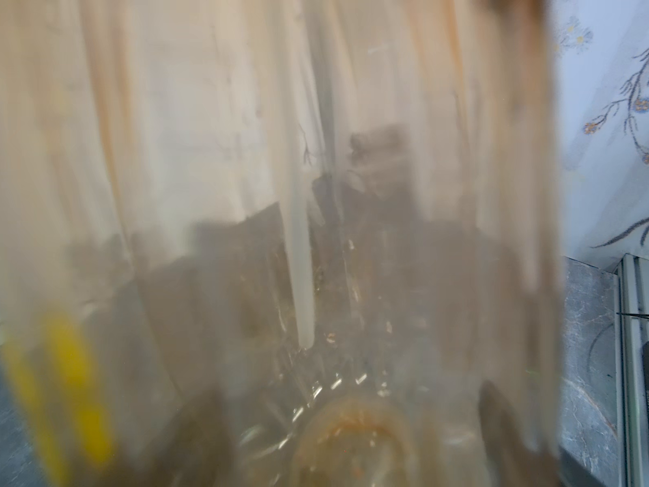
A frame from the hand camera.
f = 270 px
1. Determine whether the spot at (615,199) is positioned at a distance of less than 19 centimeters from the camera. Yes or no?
no
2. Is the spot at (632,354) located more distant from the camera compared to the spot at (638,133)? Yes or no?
no
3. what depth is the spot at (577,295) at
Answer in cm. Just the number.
41.4
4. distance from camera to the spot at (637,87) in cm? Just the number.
36.5
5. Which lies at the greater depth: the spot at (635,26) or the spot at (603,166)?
spot at (603,166)
